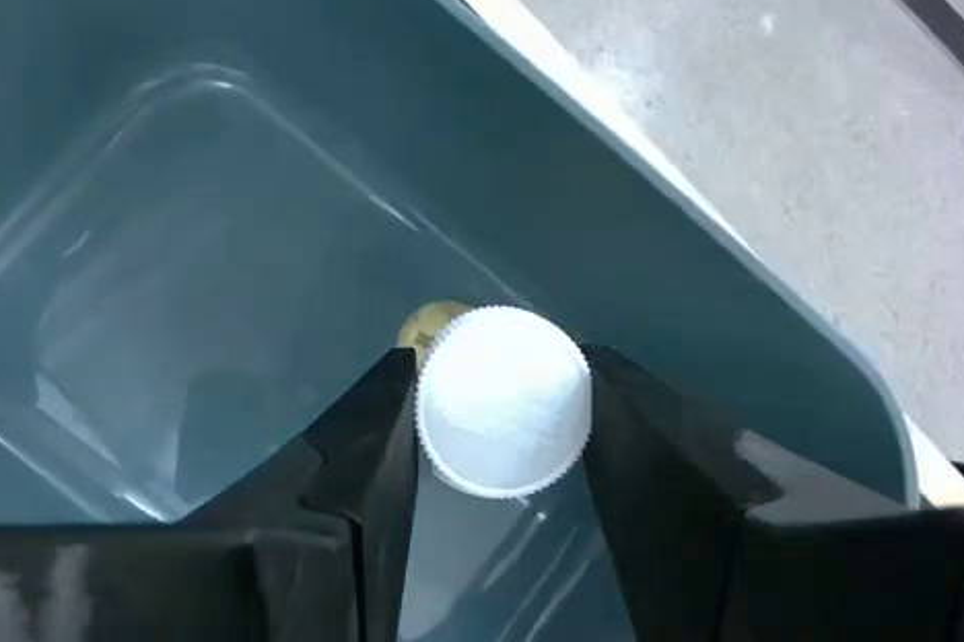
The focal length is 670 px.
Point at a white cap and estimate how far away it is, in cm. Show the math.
Location: (503, 398)
Edge pixels: (503, 307), (503, 496)
Span in the image = 496 − 307 = 189 px
Actual span ≈ 2.7 cm
Distance = focal length × actual span / span in the image = 670 × 2.7 / 189 = 9.6 cm
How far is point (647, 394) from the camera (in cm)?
8.9
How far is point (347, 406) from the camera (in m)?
0.083
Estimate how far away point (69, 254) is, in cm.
17.2
